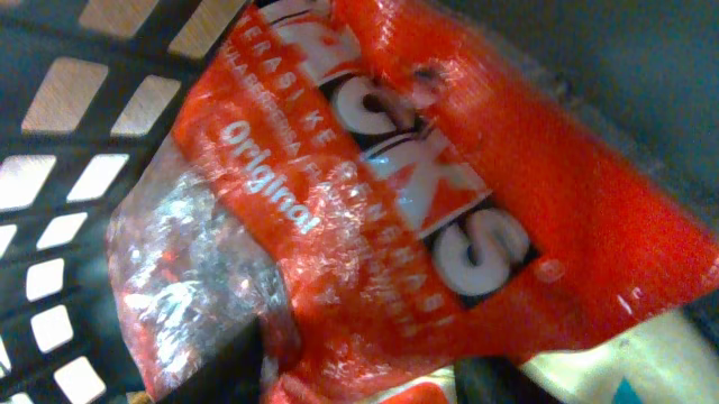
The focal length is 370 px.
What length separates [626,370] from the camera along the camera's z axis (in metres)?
0.113

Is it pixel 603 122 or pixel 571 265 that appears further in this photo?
pixel 603 122

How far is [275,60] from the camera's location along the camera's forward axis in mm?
81

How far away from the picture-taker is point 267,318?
0.085 metres

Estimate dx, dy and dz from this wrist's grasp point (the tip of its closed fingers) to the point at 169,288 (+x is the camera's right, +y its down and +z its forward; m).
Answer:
(-0.051, -0.010, 0.004)

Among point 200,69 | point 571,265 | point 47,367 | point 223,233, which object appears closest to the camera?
point 571,265

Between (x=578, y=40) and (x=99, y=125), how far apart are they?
14.3cm

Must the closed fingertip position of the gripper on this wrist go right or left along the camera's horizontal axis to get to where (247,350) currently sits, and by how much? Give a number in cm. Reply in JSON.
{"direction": "left", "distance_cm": 2.2}

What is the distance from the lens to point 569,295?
0.065 meters

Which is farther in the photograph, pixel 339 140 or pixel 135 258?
pixel 135 258

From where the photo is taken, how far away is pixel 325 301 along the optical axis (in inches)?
3.06

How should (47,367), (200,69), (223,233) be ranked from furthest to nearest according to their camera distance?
1. (47,367)
2. (200,69)
3. (223,233)

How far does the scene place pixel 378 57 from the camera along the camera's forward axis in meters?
0.078

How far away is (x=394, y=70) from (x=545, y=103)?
1.18 inches

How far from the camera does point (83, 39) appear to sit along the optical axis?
0.279 feet

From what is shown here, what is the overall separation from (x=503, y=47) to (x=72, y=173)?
5.65 inches

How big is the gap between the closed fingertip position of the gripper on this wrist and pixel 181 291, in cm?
4.8

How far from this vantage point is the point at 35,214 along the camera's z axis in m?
0.124

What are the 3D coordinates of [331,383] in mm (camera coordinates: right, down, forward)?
(-6, 40, 81)

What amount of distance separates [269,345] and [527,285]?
0.058 metres

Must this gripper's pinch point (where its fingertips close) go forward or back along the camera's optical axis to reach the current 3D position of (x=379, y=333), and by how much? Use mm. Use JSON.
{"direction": "back", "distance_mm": 20}

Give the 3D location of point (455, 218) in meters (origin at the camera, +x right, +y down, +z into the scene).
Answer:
(0.018, 0.003, 0.069)

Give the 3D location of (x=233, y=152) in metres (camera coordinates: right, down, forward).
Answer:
(-0.030, -0.012, 0.085)

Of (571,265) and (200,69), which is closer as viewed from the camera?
(571,265)

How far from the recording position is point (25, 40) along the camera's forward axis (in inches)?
3.06

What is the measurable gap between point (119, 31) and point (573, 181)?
0.107 m

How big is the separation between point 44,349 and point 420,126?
187 mm
